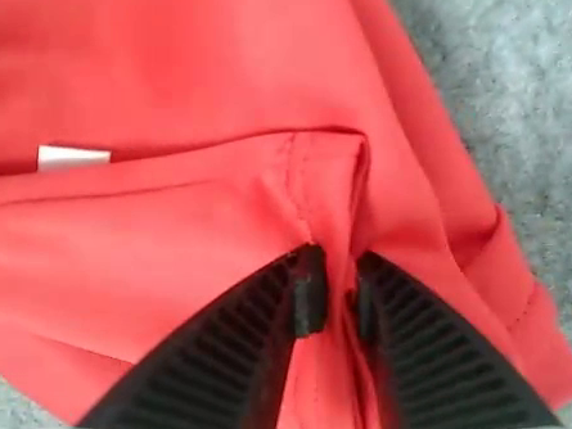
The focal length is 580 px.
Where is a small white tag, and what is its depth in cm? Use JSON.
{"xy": [53, 157], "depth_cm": 14.1}
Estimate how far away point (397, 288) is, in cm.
11.6
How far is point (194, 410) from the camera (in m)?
0.08
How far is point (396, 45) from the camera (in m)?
0.13
